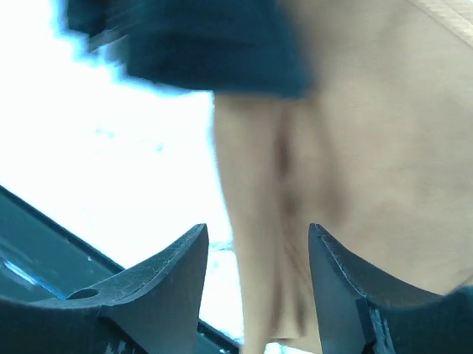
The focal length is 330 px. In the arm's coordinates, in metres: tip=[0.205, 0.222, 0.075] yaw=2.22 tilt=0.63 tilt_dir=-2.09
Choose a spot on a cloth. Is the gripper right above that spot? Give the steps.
Cloth: pixel (206, 38)
Spot straight below the gripper: (289, 190)
Offset right in the image ≈ -0.015 m
Offset up in the image ≈ 0.081 m
Image right, in the arm's axes = (cos(yaw), sin(yaw)) = (cos(2.22), sin(2.22)) = (-0.605, 0.797)
Image up, in the arm's axes = (-sin(yaw), cos(yaw)) = (-0.797, -0.605)
Move = offset right × image right + offset up × image up = -0.015 × (-0.605, 0.797) + 0.081 × (-0.797, -0.605) = (-0.055, -0.061) m
Goal = tip + move = (0.205, 0.222) + (-0.055, -0.061) = (0.150, 0.161) m
Distance to move = √((-0.055)² + (-0.061)²) = 0.082 m
Lined up (within 0.02 m)? 0.082 ≥ 0.02, so no
